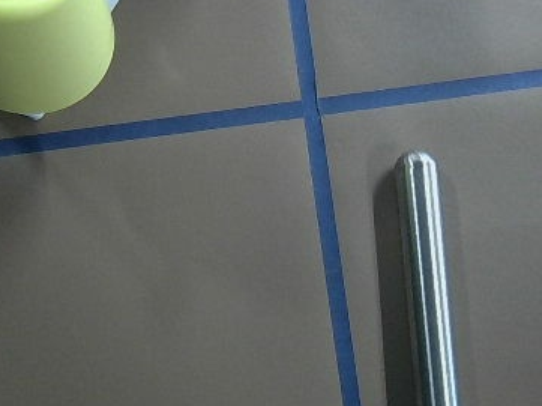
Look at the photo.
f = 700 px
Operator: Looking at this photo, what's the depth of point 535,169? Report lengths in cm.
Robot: About 39.3 centimeters
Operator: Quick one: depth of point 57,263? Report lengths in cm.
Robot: About 38.5 centimeters
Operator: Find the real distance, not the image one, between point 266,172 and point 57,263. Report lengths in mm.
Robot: About 126 millimeters
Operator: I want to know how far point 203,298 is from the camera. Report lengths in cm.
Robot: About 38.5 centimeters
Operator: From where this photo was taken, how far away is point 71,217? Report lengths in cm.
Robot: About 38.8 centimeters
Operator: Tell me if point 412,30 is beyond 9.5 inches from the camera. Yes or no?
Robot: Yes
